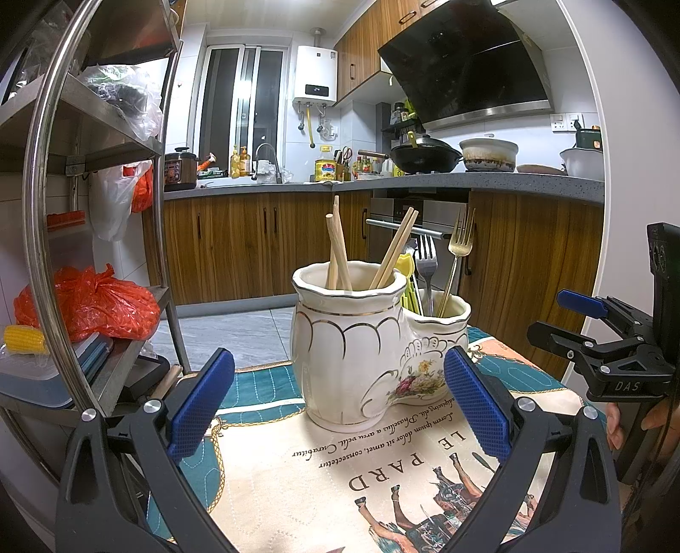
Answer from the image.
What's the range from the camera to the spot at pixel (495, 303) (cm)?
Maybe 60.3 cm.
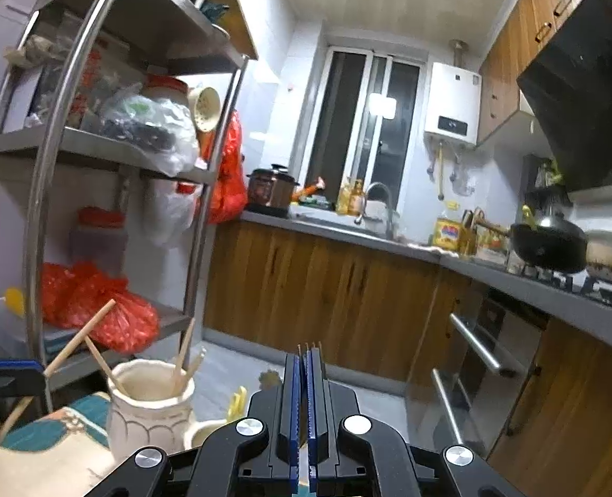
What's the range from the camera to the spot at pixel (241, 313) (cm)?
Maybe 174.7 cm.
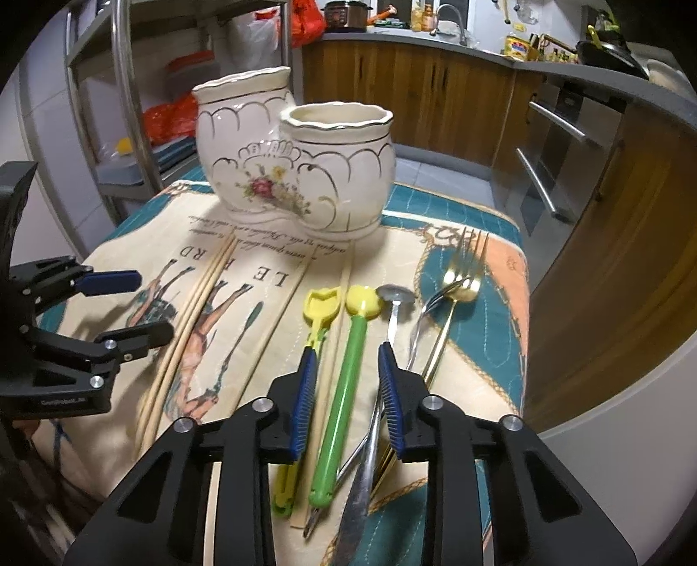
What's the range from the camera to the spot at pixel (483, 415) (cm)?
Maybe 12.5 cm.
